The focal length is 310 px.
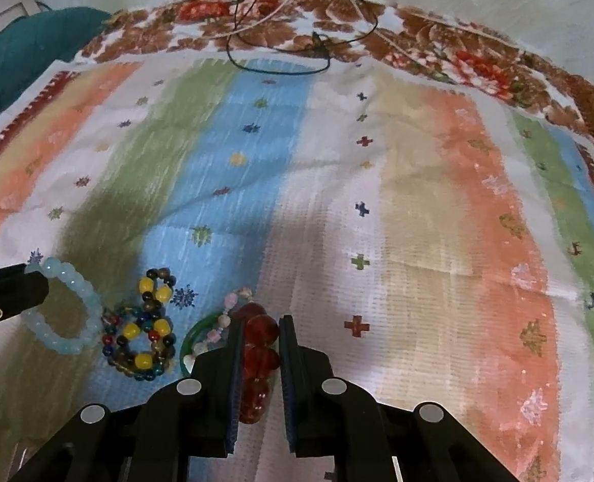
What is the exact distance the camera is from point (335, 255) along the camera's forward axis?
26.7cm

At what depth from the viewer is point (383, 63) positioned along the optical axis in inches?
20.13

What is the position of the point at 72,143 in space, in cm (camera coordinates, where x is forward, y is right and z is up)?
(35.5, -32.2, 14.7)

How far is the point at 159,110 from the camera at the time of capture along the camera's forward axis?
0.393m

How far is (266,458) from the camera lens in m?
0.172

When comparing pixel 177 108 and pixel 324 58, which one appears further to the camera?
pixel 324 58

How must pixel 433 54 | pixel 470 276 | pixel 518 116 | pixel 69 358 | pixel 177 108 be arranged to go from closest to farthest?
pixel 69 358 < pixel 470 276 < pixel 177 108 < pixel 518 116 < pixel 433 54

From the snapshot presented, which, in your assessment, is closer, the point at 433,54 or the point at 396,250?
the point at 396,250

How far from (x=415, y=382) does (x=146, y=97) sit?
509mm

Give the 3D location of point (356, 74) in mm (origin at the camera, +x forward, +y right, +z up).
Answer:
(465, 104, 277)

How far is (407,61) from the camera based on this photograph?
1.733ft

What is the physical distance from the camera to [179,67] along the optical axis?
47.5cm

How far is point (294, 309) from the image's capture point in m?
0.238

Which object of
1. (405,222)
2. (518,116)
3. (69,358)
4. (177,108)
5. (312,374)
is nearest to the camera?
(312,374)

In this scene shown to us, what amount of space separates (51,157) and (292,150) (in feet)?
1.139

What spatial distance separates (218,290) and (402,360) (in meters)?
0.156

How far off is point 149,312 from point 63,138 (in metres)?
0.351

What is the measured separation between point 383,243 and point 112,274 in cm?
24.8

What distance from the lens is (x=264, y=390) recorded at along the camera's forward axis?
112 mm

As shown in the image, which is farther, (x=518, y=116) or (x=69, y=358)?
(x=518, y=116)

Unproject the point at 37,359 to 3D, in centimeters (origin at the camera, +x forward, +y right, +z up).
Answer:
(18.7, -22.1, -10.1)

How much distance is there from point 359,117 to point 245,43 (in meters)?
0.334

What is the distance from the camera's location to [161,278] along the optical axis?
249 millimetres
